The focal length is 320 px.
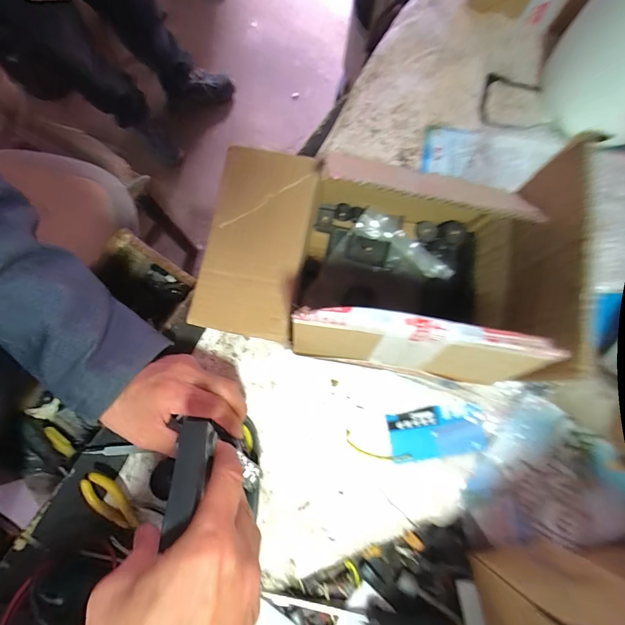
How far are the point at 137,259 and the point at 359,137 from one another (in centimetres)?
37.8

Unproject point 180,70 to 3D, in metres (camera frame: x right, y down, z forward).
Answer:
(-0.463, -0.849, 1.128)

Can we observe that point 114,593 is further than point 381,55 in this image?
No

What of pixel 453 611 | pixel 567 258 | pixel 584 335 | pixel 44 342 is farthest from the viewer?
pixel 453 611

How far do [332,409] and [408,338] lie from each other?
185 mm

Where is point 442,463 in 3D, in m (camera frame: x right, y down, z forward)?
(0.142, 0.164, 0.350)

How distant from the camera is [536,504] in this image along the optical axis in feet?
1.12

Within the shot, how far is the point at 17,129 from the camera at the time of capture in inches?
29.25

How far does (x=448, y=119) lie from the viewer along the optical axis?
1.435 ft

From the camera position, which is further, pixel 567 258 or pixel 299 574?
pixel 299 574

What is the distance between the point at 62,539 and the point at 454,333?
1.371 ft

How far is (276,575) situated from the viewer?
0.33 m

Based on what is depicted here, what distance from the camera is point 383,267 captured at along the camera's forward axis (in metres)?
0.38

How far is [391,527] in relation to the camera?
0.34 meters

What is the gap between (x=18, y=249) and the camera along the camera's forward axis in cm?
27.2

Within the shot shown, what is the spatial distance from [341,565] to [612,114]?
0.58 meters

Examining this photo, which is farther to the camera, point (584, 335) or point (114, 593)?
point (584, 335)

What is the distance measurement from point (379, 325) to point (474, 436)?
246 millimetres

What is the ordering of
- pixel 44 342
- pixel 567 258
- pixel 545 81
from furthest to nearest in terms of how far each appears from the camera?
pixel 545 81, pixel 44 342, pixel 567 258

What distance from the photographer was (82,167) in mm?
720

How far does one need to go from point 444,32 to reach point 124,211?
2.313ft

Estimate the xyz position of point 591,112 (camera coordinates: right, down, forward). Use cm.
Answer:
(34.1, -24.5, 39.3)

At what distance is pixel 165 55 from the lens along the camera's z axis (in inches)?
42.87
